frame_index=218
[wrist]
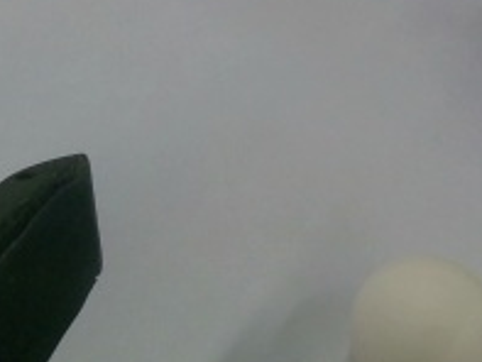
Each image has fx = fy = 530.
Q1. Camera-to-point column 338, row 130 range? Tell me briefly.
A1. 23.2 cm from the camera.

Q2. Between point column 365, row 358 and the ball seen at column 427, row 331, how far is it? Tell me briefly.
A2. Around 1.9 cm.

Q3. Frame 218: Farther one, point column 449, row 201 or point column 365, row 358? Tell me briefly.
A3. I'd go with point column 449, row 201.

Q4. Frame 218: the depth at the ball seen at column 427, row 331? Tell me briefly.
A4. Roughly 12.7 cm.

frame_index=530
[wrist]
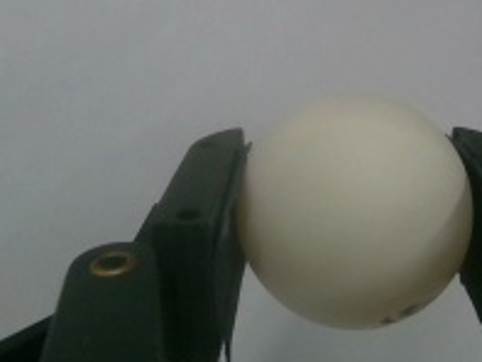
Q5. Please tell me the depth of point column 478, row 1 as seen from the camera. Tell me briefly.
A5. 25.1 cm from the camera.

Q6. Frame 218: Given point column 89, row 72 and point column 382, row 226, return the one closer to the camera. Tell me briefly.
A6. Point column 382, row 226 is closest.

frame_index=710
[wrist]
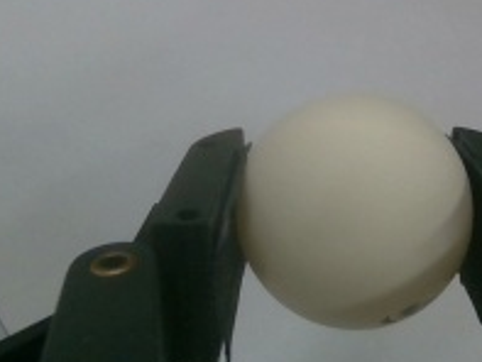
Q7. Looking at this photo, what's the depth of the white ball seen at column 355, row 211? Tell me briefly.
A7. Roughly 6.6 cm from the viewpoint.

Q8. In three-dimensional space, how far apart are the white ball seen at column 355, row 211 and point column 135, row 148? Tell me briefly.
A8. They're about 17.9 cm apart.

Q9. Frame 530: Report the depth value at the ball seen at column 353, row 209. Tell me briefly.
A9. Approximately 6.9 cm.

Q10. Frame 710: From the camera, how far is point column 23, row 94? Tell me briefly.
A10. About 24.1 cm from the camera.

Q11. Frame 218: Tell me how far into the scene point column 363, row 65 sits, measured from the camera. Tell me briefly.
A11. 27.2 cm or so.

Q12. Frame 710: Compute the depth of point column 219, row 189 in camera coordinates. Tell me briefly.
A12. That's 8.2 cm.

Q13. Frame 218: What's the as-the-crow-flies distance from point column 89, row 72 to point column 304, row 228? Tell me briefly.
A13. 12.5 cm or so.

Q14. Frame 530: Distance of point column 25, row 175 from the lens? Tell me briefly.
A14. Estimated at 17.8 cm.

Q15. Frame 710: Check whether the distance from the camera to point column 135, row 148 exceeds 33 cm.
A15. No

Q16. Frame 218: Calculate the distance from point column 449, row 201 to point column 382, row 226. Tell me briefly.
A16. Roughly 3.4 cm in a straight line.

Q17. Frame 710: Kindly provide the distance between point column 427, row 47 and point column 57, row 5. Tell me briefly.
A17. Looks like 20.3 cm.

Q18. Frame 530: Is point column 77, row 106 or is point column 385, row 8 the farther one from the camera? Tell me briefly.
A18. Probably point column 385, row 8.

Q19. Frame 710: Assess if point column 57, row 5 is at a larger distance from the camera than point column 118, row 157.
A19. Yes

